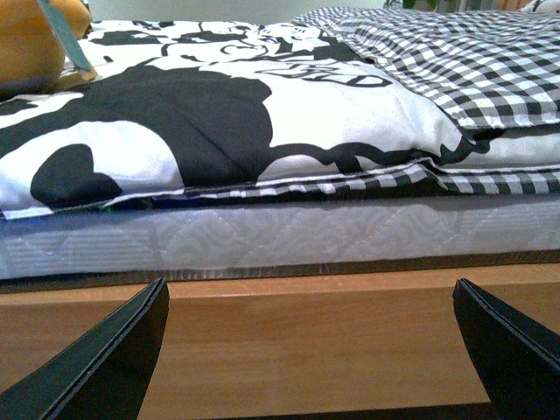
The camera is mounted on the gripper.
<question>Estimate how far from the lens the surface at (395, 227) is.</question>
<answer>0.248 m</answer>
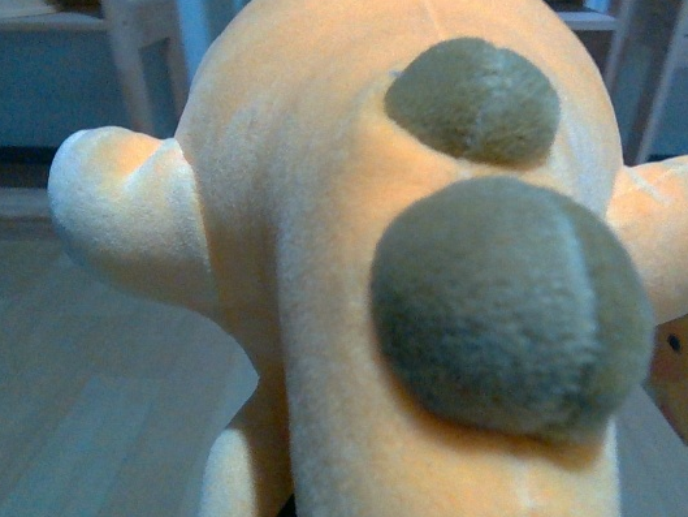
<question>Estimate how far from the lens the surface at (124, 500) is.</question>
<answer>0.657 m</answer>
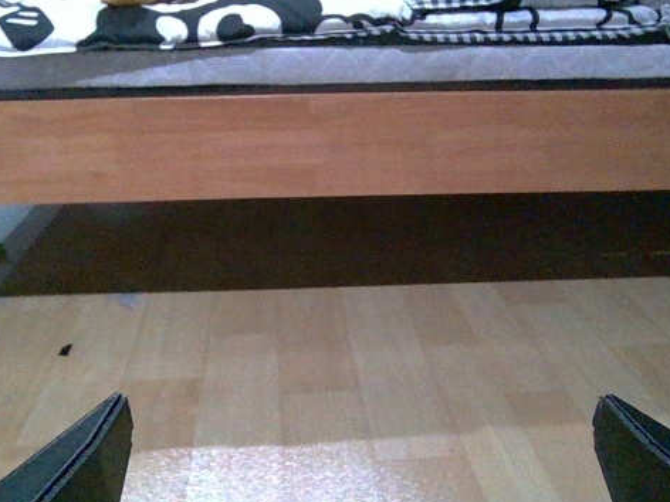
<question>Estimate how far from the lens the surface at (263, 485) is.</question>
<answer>0.729 m</answer>
